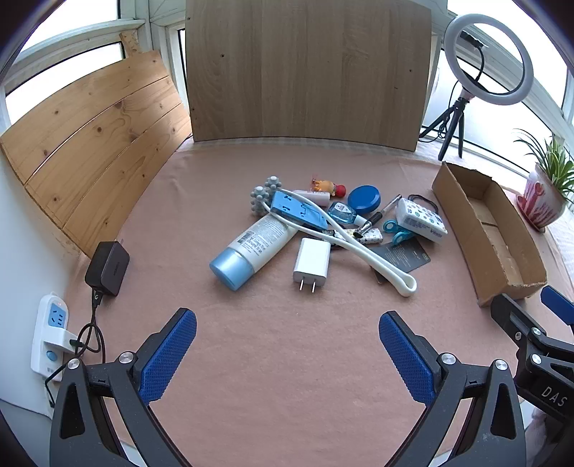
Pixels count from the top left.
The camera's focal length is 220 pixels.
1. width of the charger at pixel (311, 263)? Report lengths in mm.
34 millimeters
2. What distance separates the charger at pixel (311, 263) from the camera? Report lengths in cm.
23.4 centimeters
